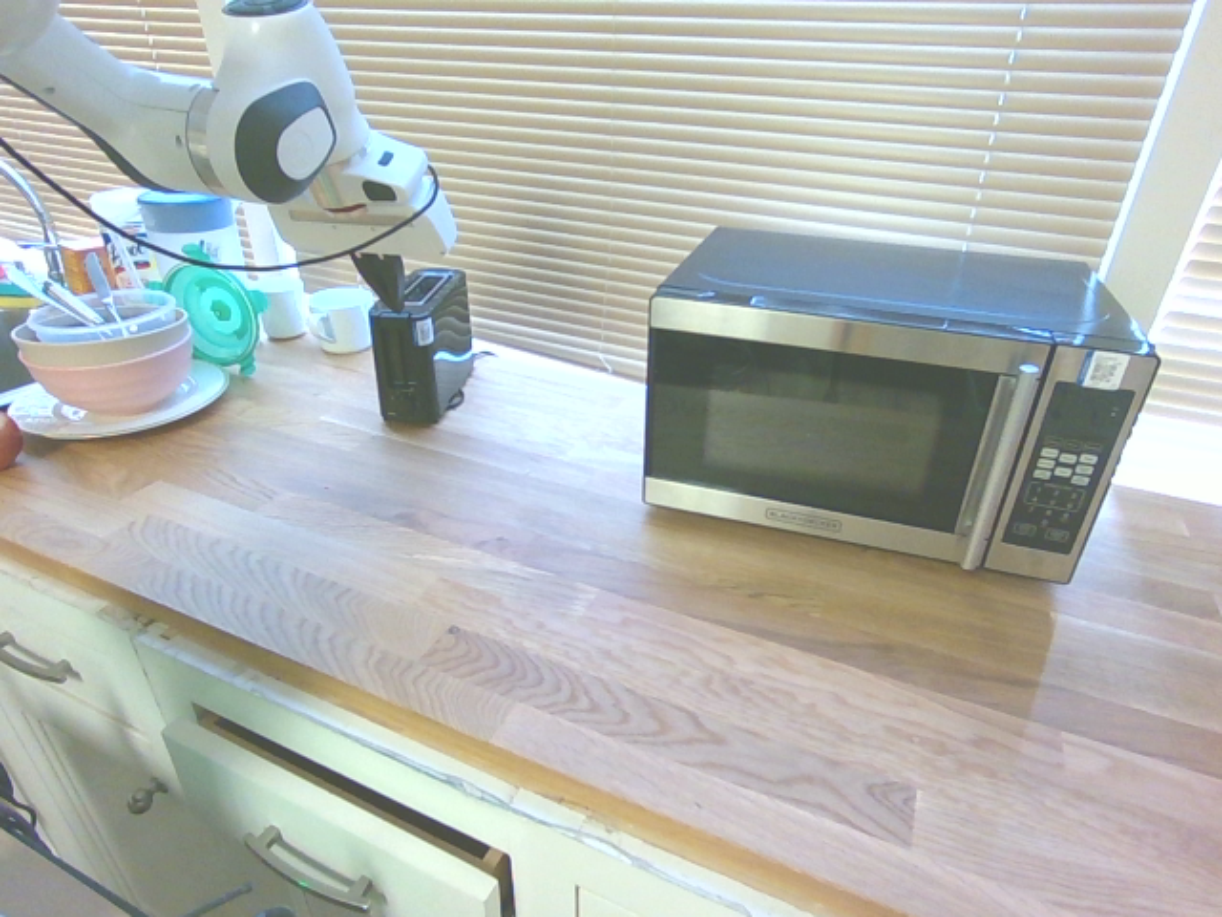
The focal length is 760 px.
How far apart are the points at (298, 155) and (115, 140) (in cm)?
14.5
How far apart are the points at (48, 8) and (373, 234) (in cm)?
36.7
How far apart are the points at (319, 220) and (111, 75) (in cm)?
22.4
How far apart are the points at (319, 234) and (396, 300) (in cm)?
11.0
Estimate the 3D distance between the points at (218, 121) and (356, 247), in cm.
23.2
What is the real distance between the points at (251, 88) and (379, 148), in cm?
14.8
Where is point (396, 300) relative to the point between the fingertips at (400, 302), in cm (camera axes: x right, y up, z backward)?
0.1, -0.2, 1.9
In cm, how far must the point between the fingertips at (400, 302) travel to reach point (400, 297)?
2.7
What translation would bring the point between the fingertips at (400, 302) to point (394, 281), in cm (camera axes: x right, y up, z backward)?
0.6, 1.4, 4.5
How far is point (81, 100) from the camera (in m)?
0.57
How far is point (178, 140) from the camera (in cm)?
60.4
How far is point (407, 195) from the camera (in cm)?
72.2
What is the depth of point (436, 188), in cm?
75.8
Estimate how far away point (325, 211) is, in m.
0.78
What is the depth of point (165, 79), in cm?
61.5
